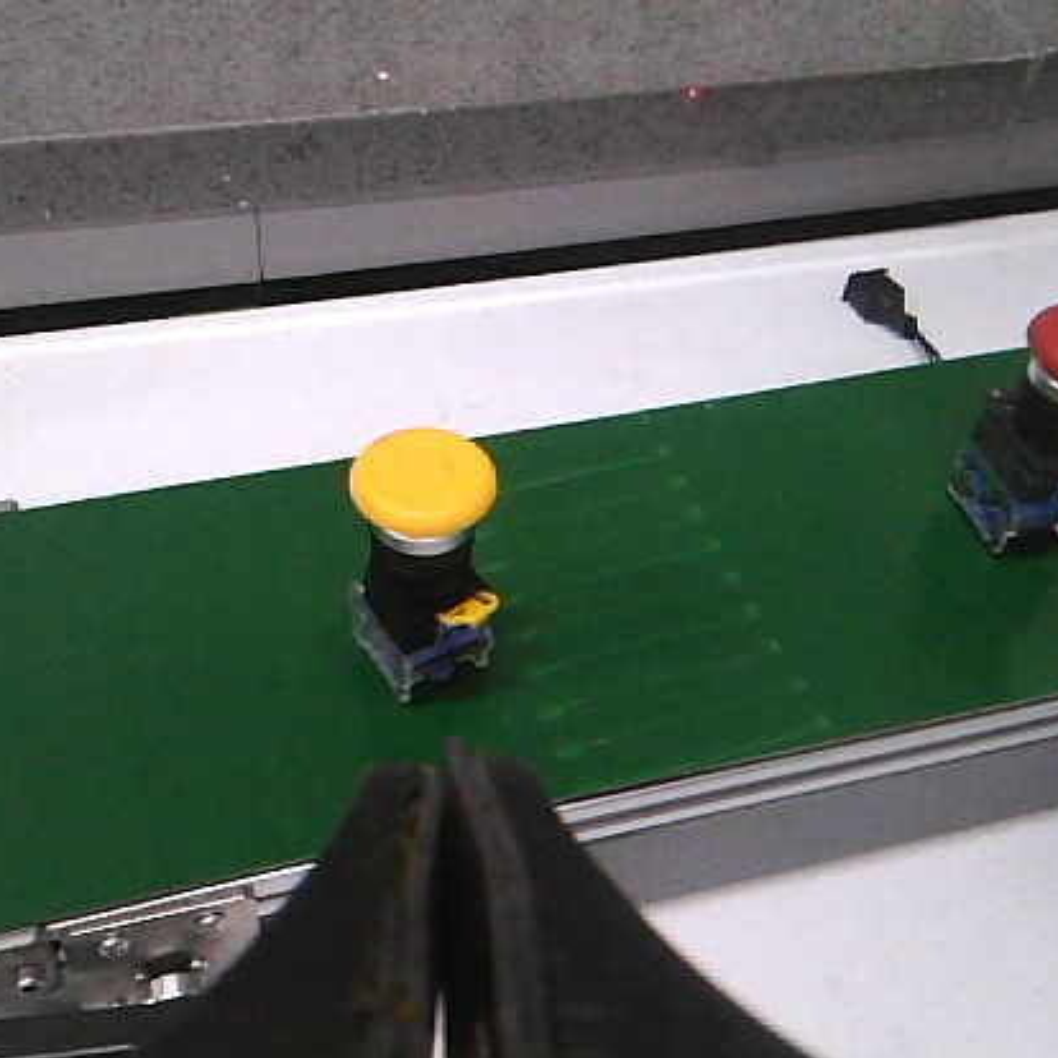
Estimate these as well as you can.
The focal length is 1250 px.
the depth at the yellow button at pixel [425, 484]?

I'd estimate 0.31 m.

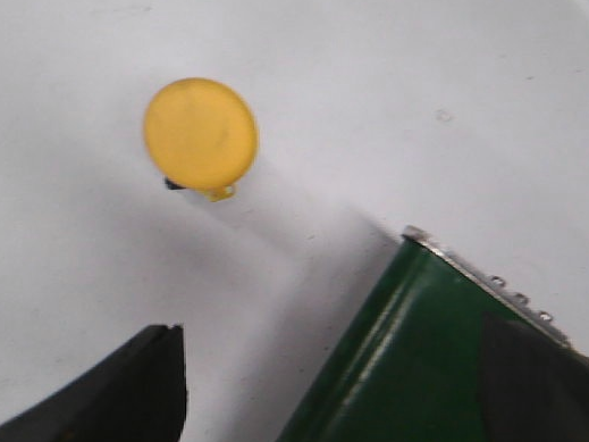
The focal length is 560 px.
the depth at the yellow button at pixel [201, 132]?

I'd estimate 0.19 m.

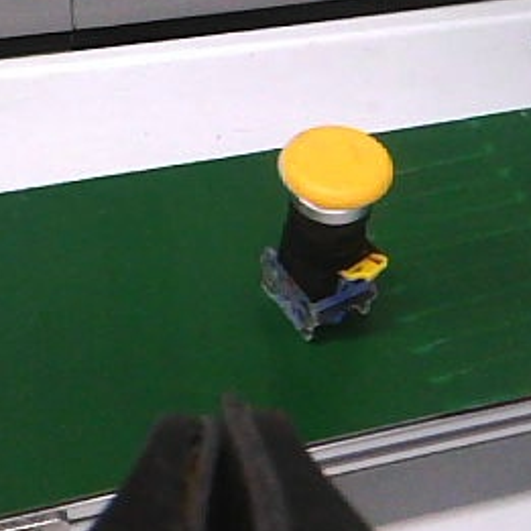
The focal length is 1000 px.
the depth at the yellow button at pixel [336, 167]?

I'd estimate 0.31 m.

